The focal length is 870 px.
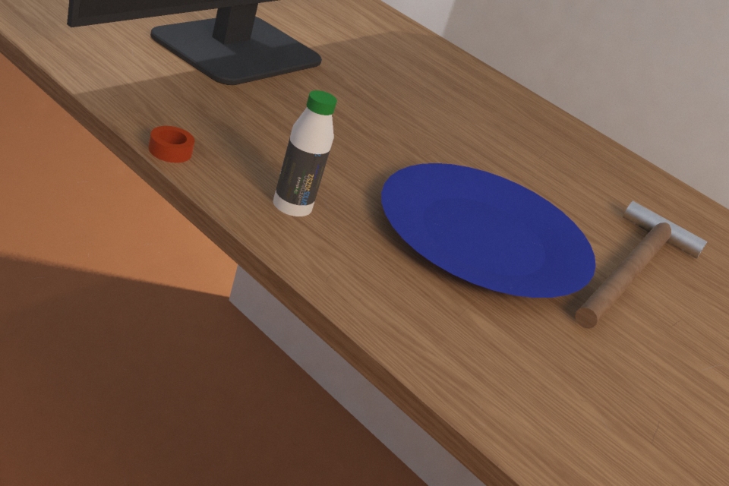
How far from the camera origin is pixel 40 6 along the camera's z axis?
1.216 metres

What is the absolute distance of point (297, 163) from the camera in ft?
3.047

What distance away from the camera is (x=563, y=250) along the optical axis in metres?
1.050

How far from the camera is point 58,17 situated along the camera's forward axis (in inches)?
47.35

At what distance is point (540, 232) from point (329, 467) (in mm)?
985

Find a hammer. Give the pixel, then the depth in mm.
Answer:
[637,260], 1051 mm

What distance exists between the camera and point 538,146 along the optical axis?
1.308 m

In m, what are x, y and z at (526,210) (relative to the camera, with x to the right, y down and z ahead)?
(0.208, -0.041, 1.109)

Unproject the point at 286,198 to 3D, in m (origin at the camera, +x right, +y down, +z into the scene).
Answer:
(-0.086, -0.049, 0.954)

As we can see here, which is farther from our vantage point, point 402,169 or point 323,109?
point 402,169

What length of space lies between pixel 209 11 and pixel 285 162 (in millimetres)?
541

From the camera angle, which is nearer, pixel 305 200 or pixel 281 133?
pixel 305 200

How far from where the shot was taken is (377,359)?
2.651 ft

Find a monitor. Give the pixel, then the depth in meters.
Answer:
(209,40), 1.259 meters

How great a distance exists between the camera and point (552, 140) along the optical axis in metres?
1.342

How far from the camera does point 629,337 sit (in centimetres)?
95.7

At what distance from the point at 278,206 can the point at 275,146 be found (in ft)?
0.466

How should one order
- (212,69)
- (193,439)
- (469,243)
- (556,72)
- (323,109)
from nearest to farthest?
1. (323,109)
2. (469,243)
3. (212,69)
4. (556,72)
5. (193,439)

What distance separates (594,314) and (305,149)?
35.7 cm
